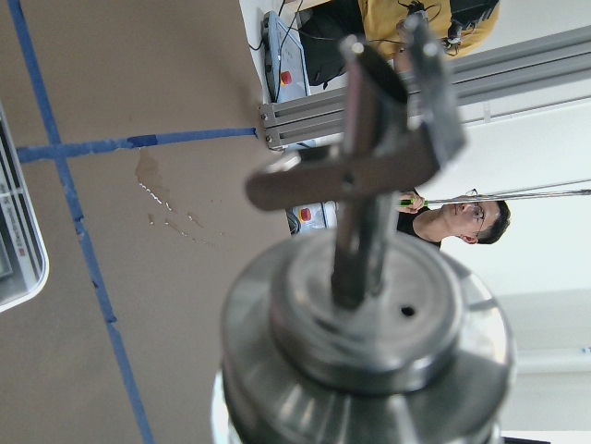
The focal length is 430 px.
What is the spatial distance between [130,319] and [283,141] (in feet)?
1.225

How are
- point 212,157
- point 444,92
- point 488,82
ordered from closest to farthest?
1. point 444,92
2. point 212,157
3. point 488,82

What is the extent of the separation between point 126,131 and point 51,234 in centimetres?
12.1

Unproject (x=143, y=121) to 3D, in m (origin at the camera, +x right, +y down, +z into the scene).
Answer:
(-0.140, -0.090, 0.390)

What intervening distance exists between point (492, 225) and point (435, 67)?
1.672 metres

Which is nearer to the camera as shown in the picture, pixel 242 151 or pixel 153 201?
pixel 153 201

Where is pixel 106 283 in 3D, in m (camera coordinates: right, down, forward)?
(-0.143, 0.047, 0.322)

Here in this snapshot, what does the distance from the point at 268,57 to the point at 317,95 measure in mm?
435

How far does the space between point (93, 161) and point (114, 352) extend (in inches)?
5.72

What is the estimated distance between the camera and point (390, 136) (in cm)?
10.3

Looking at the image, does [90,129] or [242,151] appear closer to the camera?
[90,129]

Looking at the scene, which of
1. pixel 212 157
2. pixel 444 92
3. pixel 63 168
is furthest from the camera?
pixel 212 157

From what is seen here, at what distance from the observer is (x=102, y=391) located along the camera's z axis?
0.304 metres

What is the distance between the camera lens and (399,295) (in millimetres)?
129

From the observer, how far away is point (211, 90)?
51.9 cm

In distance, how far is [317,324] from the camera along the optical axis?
0.393 feet

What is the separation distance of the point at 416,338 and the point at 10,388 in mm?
243

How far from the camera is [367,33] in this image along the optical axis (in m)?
1.518

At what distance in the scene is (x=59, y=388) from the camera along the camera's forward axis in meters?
0.272

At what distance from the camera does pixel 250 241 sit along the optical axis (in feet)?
1.833

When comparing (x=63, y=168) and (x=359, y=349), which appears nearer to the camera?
(x=359, y=349)

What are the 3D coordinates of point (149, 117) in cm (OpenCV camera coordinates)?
(-13.8, -9.7, 40.0)

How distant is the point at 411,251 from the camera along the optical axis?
0.144 metres
